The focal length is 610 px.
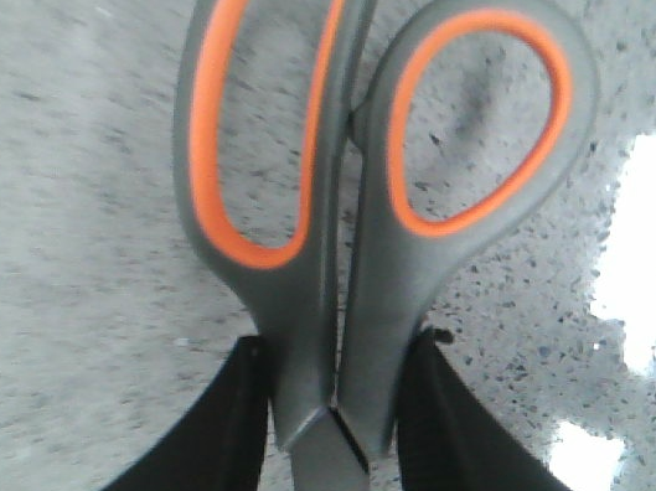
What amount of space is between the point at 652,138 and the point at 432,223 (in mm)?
91

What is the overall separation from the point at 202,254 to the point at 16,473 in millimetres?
147

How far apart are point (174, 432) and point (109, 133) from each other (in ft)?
0.45

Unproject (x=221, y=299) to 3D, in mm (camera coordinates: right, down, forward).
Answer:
(-33, 17, 193)

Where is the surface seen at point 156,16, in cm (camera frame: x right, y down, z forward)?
(-5.3, -7.1, 18.8)

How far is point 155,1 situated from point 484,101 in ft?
0.34

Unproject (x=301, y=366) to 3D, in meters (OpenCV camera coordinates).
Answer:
(-0.005, 0.022, 0.113)

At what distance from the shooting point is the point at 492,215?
105 millimetres

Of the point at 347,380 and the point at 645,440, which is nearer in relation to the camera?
the point at 347,380

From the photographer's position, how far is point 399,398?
111 millimetres

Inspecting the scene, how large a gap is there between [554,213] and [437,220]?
0.03m

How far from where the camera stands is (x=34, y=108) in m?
0.20

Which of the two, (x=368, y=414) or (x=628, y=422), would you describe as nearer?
(x=368, y=414)

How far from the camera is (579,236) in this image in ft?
0.55

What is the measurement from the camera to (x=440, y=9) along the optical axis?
4.04 inches

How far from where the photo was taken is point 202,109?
4.60 inches

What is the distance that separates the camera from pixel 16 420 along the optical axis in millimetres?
213

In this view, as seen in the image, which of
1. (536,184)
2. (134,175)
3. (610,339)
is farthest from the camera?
(134,175)

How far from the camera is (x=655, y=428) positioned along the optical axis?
0.551 ft

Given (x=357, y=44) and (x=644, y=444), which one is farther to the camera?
(x=644, y=444)

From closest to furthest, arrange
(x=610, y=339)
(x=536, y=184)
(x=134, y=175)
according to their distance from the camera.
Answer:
(x=536, y=184) → (x=610, y=339) → (x=134, y=175)

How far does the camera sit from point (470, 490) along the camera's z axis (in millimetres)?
71
